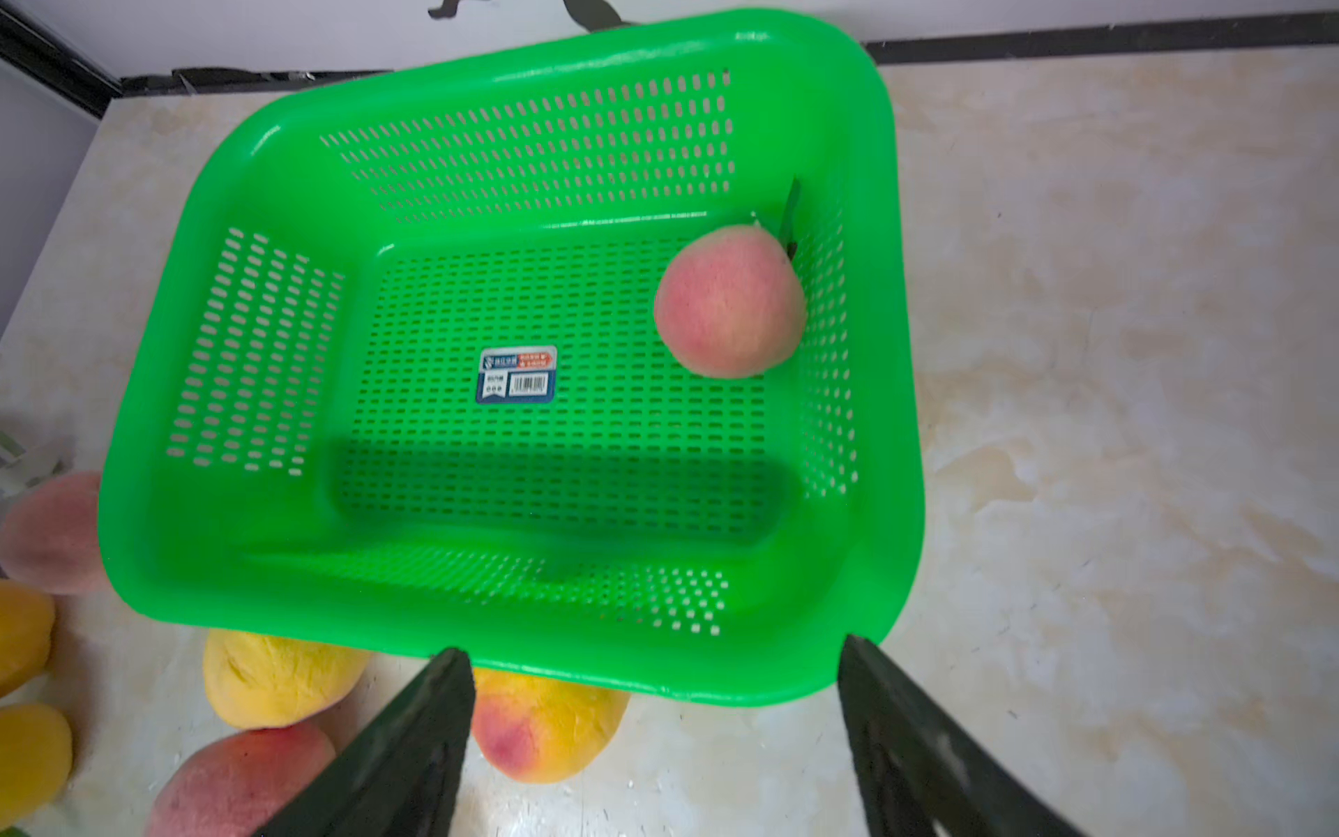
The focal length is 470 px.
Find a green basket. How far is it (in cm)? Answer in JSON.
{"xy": [180, 304], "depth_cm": 26.1}
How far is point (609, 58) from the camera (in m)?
0.23
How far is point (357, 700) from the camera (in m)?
0.28
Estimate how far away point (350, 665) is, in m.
0.25
